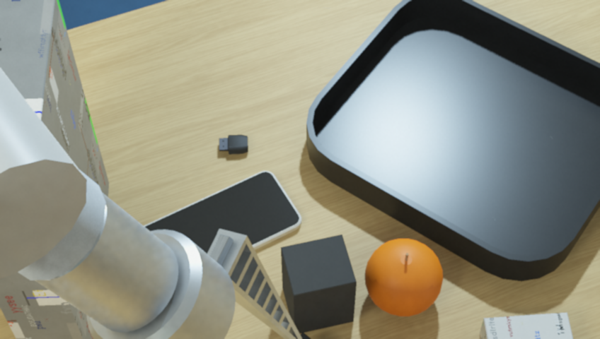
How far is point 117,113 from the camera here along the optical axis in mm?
1117

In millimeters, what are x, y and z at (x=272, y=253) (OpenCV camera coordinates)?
(-26, 78, 1027)

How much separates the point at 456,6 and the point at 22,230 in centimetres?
72.3

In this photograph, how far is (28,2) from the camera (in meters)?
0.837

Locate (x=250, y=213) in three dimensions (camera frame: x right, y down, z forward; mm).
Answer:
(-46, 41, 1041)

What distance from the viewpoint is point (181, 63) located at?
115.2 cm

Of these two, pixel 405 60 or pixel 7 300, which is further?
pixel 405 60

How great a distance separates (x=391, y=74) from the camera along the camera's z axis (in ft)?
3.734

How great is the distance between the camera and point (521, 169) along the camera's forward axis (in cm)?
107.3

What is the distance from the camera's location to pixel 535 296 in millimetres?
1001

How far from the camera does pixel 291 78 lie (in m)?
1.140

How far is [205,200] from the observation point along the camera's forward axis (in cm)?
105.0

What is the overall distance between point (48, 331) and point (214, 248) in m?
0.257

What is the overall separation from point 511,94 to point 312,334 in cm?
33.2

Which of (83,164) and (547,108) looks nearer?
(83,164)

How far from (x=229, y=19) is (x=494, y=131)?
30.7 cm

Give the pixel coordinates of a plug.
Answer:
[234, 144]

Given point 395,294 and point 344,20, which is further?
point 344,20
